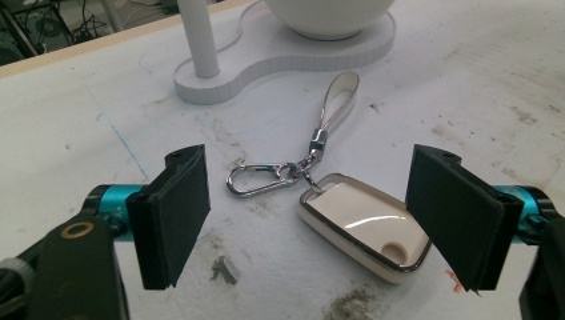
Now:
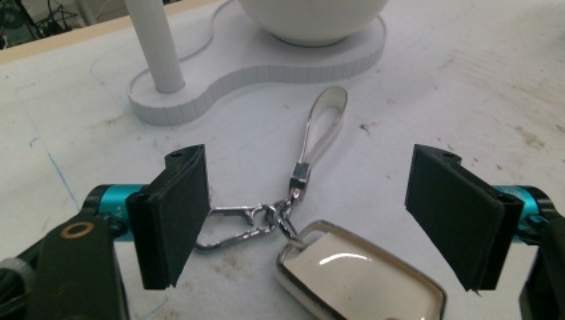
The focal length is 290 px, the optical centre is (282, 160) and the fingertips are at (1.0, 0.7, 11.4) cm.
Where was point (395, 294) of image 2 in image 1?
[395, 225]
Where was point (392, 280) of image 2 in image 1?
[393, 216]
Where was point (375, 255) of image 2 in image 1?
[378, 198]
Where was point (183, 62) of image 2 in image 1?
[218, 53]
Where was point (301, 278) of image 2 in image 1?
[321, 211]
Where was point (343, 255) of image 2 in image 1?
[353, 198]
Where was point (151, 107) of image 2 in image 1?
[193, 88]
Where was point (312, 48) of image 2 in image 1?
[328, 41]
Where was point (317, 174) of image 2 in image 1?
[333, 141]
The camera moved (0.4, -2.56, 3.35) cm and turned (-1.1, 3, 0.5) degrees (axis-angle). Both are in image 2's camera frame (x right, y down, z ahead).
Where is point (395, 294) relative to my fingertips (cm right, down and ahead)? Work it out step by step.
Same point in image 1: (395, 225)
Lens distortion: small
Corrected for the turn = (395, 225) rotated by (1.1, -3, -0.5) degrees = (378, 217)
Shift in y = 217 - 294 = -77 px
Pixels from centre = 217 - 160 = 57 px
Depth = (focal length * move down - pixels from centre * move ahead) / shift = (290 * (-2.56) - 57 * 3.35) / (-77) = (-742.4 - 190.95) / (-77) = -933.35 / (-77) = 12.1 cm
Right of the camera = (x - centre x) * depth / focal length = (395 - 282) * 12.1 / 290 = 4.7 cm
Down from the camera = (y - centre y) * depth / focal length = (294 - 160) * 12.1 / 290 = 5.6 cm
From the fingertips = (right, down, depth) - fingertips = (4.7, 5.6, 12.1) - (1.0, 0.7, 11.4) = (3.7, 4.9, 0.7) cm
If I closed now, would that point be between the fingertips? no
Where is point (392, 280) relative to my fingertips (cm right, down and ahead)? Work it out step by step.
Same point in image 1: (393, 216)
Lens distortion: small
Corrected for the turn = (393, 216) rotated by (1.1, -3, -0.5) degrees = (376, 208)
Shift in y = 208 - 280 = -72 px
Pixels from centre = 208 - 160 = 48 px
Depth = (focal length * move down - pixels from centre * move ahead) / shift = (290 * (-2.56) - 48 * 3.35) / (-72) = (-742.4 - 160.8) / (-72) = -903.2 / (-72) = 12.5 cm
Right of the camera = (x - centre x) * depth / focal length = (392 - 282) * 12.5 / 290 = 4.7 cm
Down from the camera = (y - centre y) * depth / focal length = (280 - 160) * 12.5 / 290 = 5.2 cm
From the fingertips = (right, down, depth) - fingertips = (4.7, 5.2, 12.5) - (1.0, 0.7, 11.4) = (3.7, 4.5, 1.1) cm
If I closed now, would that point be between the fingertips? no
